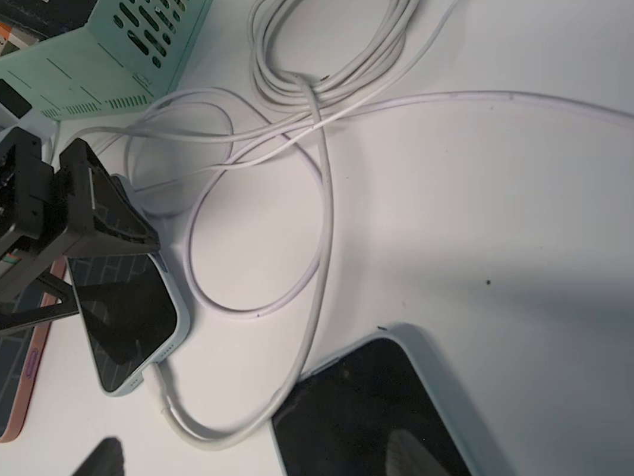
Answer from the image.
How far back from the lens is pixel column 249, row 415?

Roughly 20.5 centimetres from the viewpoint.

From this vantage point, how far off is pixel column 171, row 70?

The camera is 34.2 centimetres from pixel column 171, row 70.

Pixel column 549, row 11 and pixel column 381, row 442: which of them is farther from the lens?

The more distant is pixel column 549, row 11.

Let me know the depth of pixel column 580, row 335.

17.1 centimetres or so.

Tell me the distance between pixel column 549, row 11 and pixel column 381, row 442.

Somewhere around 21.5 centimetres.

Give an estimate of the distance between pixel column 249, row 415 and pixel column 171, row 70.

About 28.3 centimetres.

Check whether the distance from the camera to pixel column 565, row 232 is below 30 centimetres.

Yes

